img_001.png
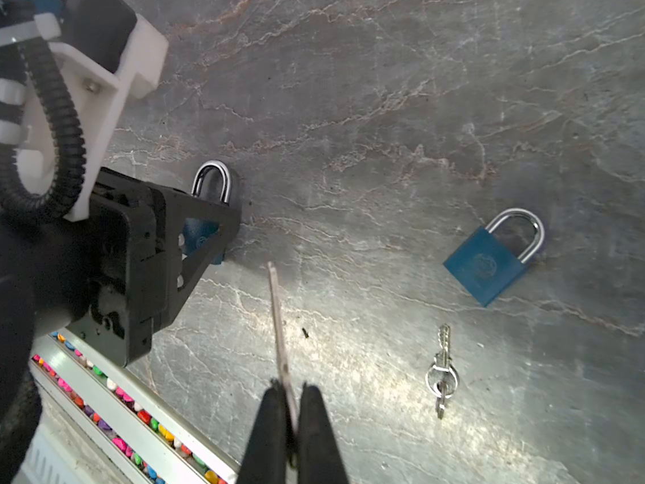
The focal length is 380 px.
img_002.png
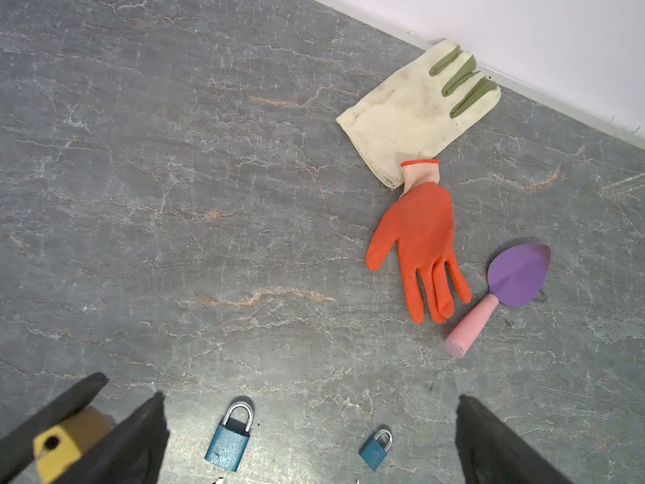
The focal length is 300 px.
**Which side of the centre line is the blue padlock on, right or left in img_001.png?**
right

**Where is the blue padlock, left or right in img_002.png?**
left

